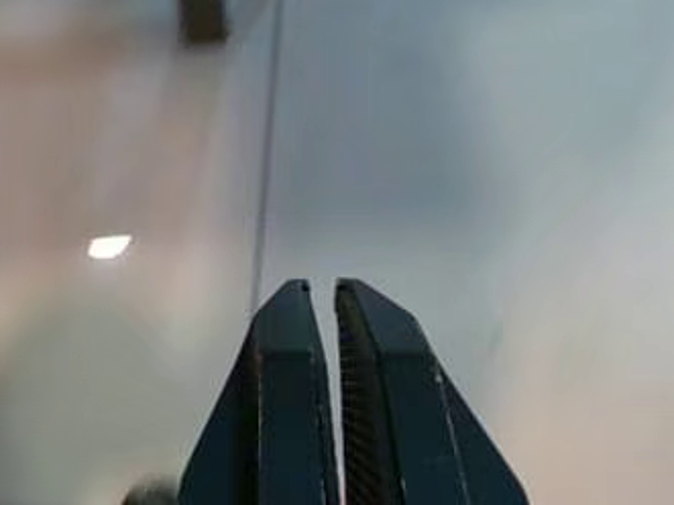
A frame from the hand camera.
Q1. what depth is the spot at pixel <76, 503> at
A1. 27.4 in.

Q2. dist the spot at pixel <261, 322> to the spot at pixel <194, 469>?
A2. 0.8 in.

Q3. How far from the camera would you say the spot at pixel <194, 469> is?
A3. 3.1 in.

